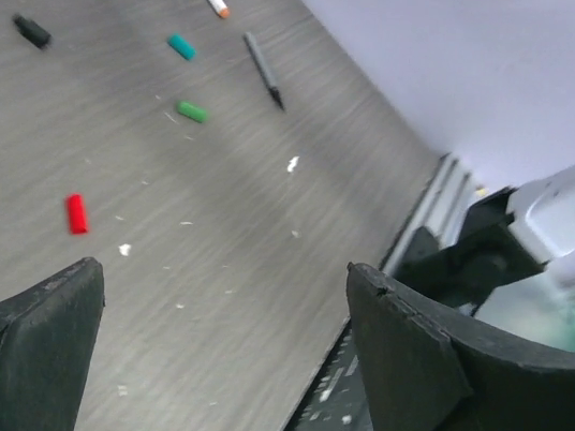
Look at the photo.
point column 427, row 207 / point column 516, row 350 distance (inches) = 23
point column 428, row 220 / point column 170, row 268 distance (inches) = 15
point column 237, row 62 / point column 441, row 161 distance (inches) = 15
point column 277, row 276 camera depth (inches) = 17
